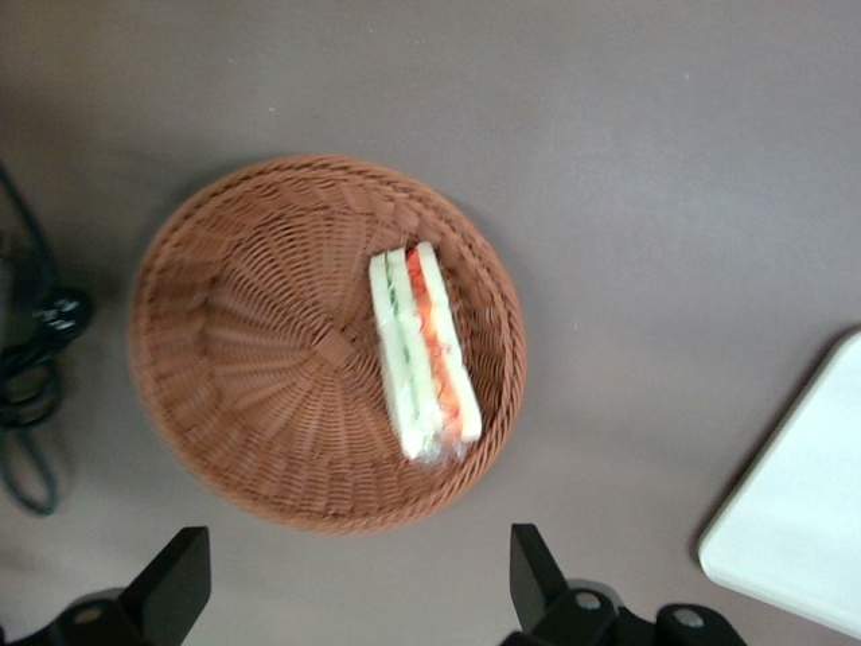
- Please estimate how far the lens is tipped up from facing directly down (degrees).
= 16
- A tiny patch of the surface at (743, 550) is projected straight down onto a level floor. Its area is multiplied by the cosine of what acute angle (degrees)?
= 1
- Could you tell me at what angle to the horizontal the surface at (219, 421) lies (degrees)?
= 47
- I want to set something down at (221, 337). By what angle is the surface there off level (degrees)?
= 3
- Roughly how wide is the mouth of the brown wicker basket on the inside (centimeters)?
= 27.2
